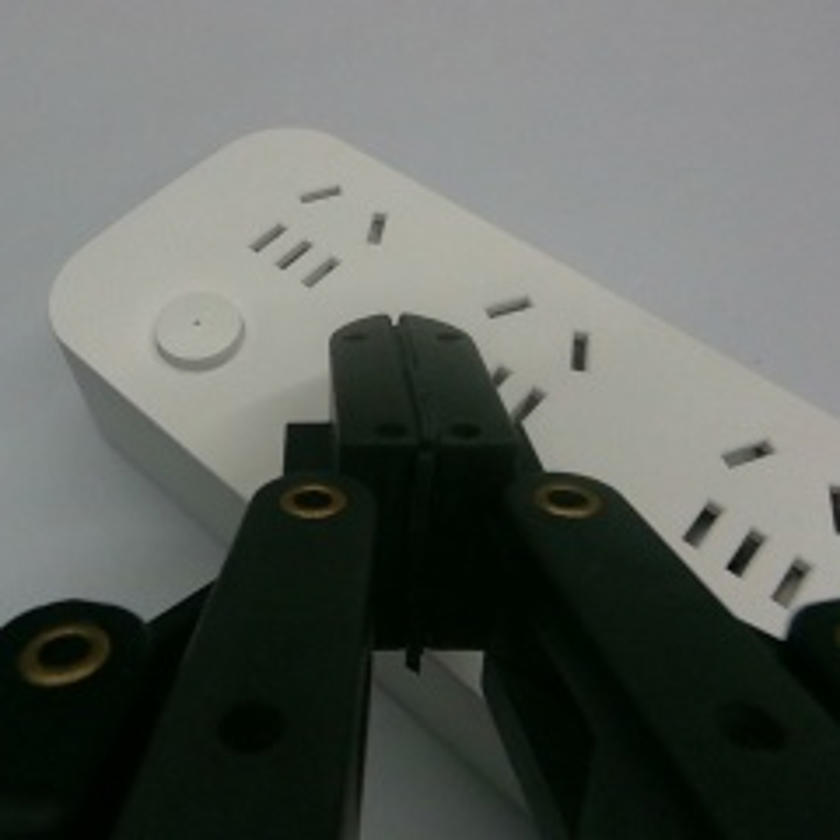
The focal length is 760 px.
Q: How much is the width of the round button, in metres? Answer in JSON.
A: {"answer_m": 0.014}
